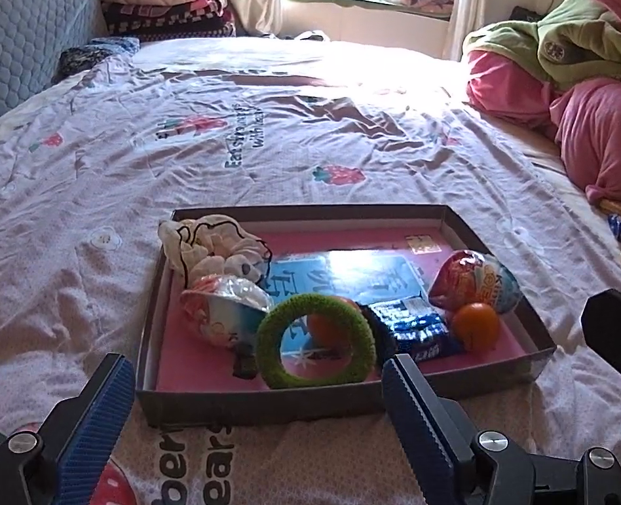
What is the depth value of the blue booklet located at (354, 272) in meters? Just the number.
Answer:
0.379
What is the depth value of the blue snack packet located at (410, 331) in meters? Just the number.
Answer:
0.281
What is the depth value of the foil egg located at (475, 282) in meters? Just the number.
Answer:
0.304
What is the depth value of the white scrunchie located at (213, 243) in meters? Just the number.
Answer:
0.351
What is the depth value of the orange ball located at (477, 326) in meters? Just the number.
Answer:
0.285
